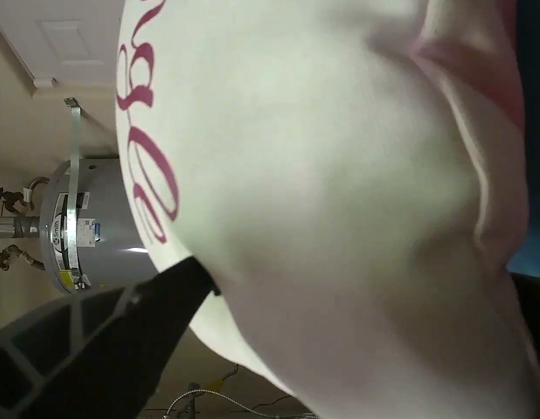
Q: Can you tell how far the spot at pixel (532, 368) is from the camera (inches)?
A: 3.0 inches
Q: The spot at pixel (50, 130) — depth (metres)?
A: 1.933 metres
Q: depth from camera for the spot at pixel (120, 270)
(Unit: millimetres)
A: 1866 millimetres
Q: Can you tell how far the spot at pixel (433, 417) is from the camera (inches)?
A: 3.0 inches
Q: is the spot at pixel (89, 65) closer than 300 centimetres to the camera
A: yes
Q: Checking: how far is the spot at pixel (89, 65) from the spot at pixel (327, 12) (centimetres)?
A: 172.6 centimetres
